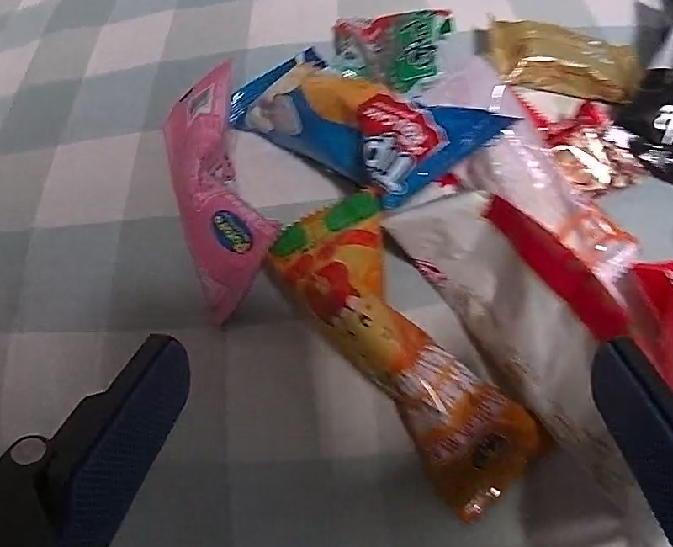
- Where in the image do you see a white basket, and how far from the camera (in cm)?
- This image doesn't seem to have a white basket in it.
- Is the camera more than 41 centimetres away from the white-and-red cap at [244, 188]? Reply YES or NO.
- I don't see the white-and-red cap anywhere in the frame.
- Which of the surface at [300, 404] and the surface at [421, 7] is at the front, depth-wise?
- the surface at [300, 404]
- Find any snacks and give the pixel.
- [490, 180]
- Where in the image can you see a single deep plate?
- No single deep plate in view, so I can't say.
